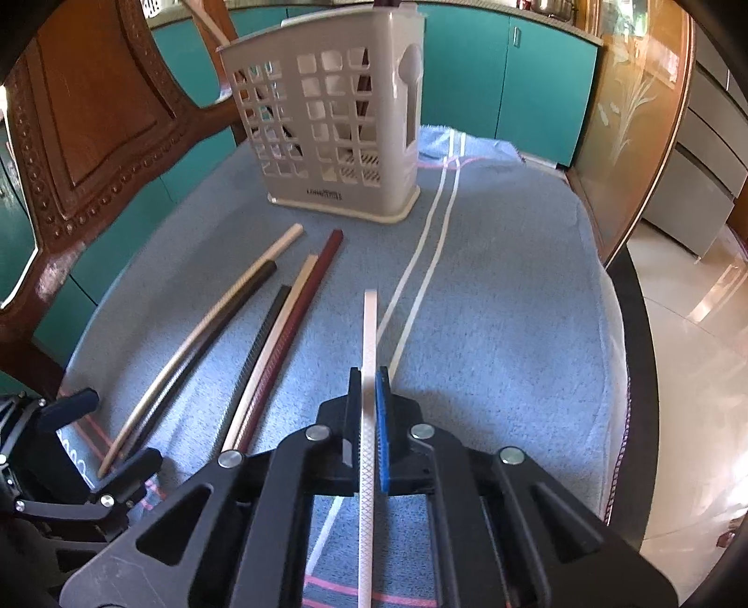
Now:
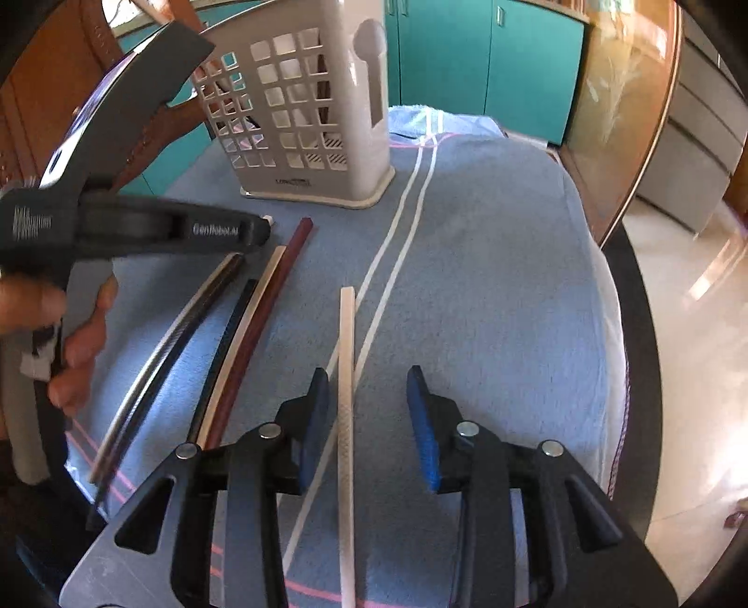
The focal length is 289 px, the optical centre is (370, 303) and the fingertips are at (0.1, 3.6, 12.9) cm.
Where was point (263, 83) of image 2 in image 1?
[305, 95]
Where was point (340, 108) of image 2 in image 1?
[380, 127]
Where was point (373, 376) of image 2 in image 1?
[403, 383]
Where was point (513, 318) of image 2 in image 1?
[530, 335]
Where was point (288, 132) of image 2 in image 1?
[325, 145]
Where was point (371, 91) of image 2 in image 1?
[409, 113]
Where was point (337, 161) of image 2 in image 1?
[371, 177]
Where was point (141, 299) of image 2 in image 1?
[165, 299]
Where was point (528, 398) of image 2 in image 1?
[541, 409]
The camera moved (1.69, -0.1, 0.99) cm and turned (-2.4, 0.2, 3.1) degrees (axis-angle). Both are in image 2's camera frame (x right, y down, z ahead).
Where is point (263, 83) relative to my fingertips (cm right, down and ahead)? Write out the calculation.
Match in image 1: (305, 95)
Lens distortion: too large to triangulate
Estimated depth ~ 13.1 cm
Right of the camera ~ -6.6 cm
Down from the camera ~ -13.7 cm
Offset = (right, down, depth) - fingertips = (-6.6, -13.7, 13.1) - (0.1, 3.6, 12.9) = (-6.7, -17.3, 0.2) cm
Would the fingertips close on that exact spot? no
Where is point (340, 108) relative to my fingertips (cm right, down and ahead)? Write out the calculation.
Match in image 1: (380, 127)
Lens distortion: too large to triangulate
Estimated depth ~ 13.8 cm
Right of the camera ~ -1.7 cm
Down from the camera ~ -11.2 cm
Offset = (right, down, depth) - fingertips = (-1.7, -11.2, 13.8) - (0.1, 3.6, 12.9) = (-1.8, -14.8, 0.9) cm
Would the fingertips close on that exact spot? no
